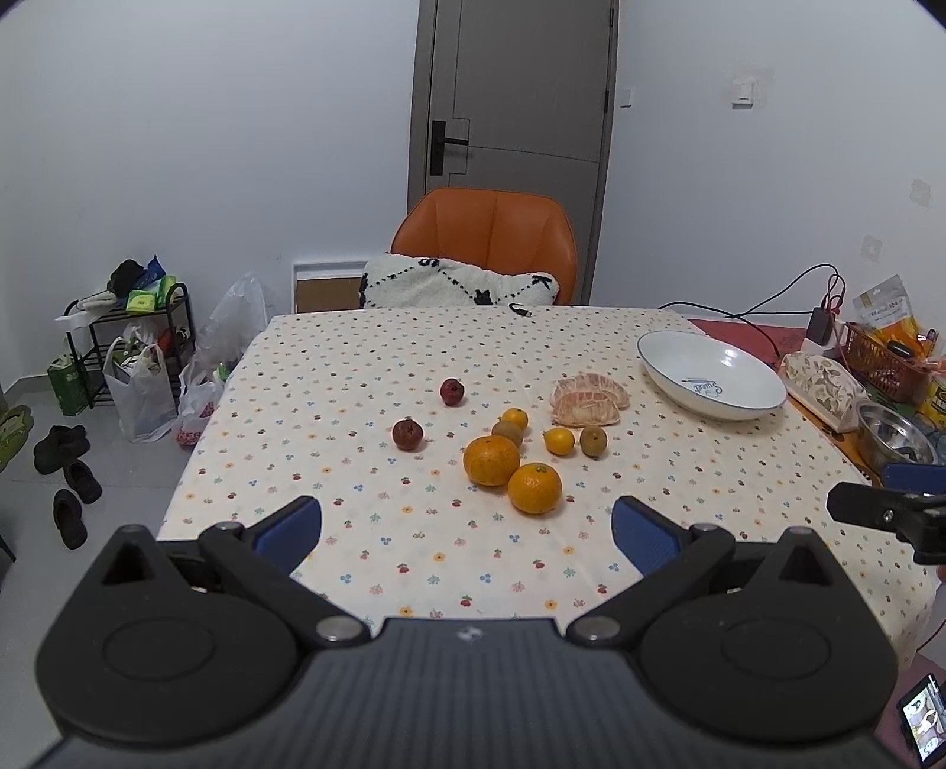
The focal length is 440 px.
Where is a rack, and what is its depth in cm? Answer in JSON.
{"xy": [128, 332], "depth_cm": 149.7}
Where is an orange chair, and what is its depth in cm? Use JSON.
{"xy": [491, 237], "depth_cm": 112.3}
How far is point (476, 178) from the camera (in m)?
1.716
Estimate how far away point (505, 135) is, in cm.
163.5
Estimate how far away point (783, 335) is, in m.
0.764
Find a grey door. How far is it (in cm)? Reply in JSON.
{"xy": [521, 101], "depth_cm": 156.5}
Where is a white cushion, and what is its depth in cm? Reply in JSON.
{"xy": [459, 287], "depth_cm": 102.7}
